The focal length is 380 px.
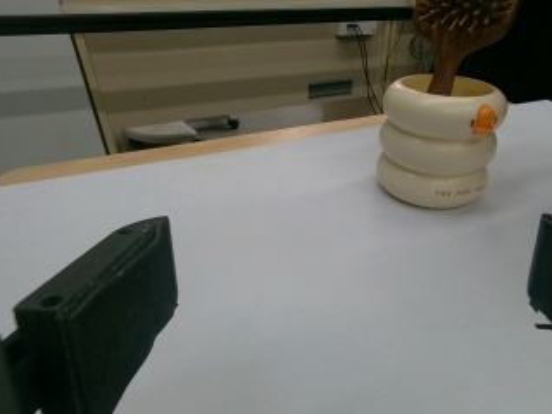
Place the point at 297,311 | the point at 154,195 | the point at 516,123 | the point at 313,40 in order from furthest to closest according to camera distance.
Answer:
the point at 313,40 → the point at 516,123 → the point at 154,195 → the point at 297,311

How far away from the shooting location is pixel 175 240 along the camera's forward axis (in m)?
0.30

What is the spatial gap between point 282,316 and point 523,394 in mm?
134

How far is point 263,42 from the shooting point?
138.6 centimetres

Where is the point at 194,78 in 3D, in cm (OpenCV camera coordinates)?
(-29.3, -46.6, 138.8)

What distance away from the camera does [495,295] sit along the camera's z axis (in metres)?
0.23

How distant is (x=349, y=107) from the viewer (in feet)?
5.37

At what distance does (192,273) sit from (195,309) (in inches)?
1.39

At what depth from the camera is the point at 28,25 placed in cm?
88.9

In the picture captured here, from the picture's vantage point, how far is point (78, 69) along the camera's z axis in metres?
1.24

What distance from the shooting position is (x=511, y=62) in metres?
1.15

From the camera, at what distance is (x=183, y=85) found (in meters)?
1.39

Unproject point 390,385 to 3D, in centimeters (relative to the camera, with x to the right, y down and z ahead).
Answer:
(5.8, 9.1, 18.5)

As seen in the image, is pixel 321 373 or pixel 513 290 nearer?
pixel 321 373

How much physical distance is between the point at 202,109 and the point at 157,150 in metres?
1.02

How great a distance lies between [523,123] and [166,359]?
1.794 ft

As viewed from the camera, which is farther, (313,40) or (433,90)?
(313,40)
